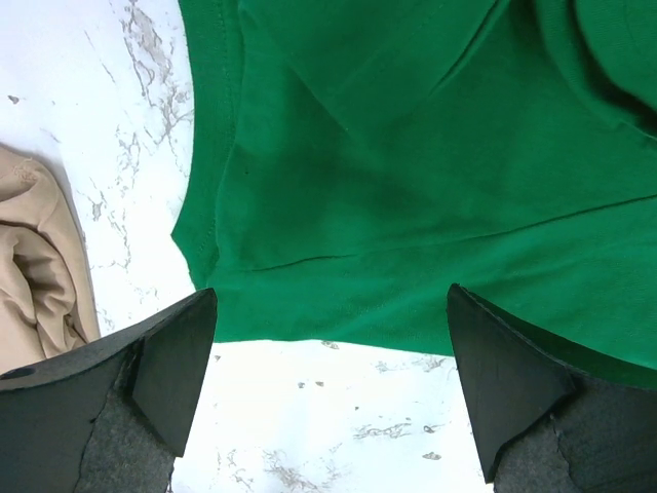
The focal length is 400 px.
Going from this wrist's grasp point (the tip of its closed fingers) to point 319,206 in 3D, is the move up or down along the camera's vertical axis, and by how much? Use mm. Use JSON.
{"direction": "up", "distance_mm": 36}

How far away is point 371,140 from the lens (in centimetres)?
15.8

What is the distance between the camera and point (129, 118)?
180mm

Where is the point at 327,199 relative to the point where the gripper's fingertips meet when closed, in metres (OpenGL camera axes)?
(-0.001, 0.039, -0.022)

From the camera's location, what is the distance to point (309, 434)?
26.4 cm

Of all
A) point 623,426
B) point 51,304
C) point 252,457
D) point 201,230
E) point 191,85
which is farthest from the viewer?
point 252,457

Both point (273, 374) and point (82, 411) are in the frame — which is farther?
point (273, 374)

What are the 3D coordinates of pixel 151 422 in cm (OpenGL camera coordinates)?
(-4.4, -4.2, -9.7)

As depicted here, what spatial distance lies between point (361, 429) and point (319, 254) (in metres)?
0.131

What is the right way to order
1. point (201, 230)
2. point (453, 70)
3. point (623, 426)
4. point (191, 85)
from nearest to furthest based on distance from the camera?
point (623, 426), point (453, 70), point (191, 85), point (201, 230)

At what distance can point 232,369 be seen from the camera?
248 mm

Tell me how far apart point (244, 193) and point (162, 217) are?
55mm

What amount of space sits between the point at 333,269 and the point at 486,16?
0.114 m

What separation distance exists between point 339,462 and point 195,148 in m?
0.223

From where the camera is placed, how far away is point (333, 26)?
139 mm

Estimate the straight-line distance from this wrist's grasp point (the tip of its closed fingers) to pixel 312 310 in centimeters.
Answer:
5.5

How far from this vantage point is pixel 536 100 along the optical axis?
5.45 inches

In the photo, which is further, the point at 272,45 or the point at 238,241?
the point at 238,241

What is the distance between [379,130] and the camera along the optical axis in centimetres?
15.5

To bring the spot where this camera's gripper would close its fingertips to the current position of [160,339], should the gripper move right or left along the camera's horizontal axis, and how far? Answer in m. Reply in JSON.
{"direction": "left", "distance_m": 0.043}

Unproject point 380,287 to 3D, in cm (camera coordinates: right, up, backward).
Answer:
(2.1, -1.8, -18.5)

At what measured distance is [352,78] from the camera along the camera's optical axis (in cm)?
14.6

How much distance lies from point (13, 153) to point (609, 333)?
291 millimetres

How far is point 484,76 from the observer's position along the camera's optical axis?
0.454 feet

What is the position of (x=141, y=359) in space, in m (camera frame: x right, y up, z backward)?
(-0.044, -0.026, -0.092)

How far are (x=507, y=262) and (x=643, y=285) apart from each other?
0.167 feet

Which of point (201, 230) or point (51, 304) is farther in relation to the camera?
point (51, 304)
